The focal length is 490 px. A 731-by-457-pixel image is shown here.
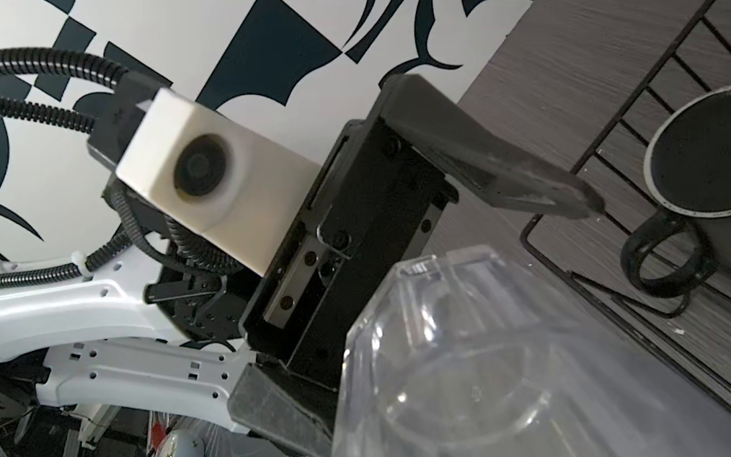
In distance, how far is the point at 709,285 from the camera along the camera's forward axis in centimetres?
36.8

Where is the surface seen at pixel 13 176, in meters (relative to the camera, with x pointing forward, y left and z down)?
(0.610, 0.471, -0.065)

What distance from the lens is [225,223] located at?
17.3 centimetres

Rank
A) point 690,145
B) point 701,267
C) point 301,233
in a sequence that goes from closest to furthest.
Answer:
point 301,233 < point 690,145 < point 701,267

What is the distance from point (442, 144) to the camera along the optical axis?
0.165 m

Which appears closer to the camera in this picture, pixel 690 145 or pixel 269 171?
pixel 269 171

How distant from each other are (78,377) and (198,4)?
0.426 metres

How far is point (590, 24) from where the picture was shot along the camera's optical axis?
56.2cm

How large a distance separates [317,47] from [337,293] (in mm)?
529

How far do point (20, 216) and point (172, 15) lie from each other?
33.8cm

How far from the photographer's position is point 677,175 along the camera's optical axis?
11.66 inches

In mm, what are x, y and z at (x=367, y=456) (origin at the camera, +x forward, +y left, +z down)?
(82, 0, 36)

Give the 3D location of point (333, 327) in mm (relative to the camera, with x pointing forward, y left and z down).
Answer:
(207, 15, 39)

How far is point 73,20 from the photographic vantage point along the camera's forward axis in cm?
54.9

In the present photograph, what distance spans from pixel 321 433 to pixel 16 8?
61.8cm

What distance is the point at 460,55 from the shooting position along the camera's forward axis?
73.7 centimetres

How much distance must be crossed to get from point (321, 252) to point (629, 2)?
50.7 centimetres

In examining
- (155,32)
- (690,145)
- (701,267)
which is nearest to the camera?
(690,145)

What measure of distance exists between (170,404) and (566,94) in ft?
1.667

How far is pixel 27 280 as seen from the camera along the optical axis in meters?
0.335

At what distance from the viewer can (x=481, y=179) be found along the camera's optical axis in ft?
0.539

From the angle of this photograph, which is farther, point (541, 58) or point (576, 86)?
point (541, 58)

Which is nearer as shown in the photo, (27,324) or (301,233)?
(301,233)
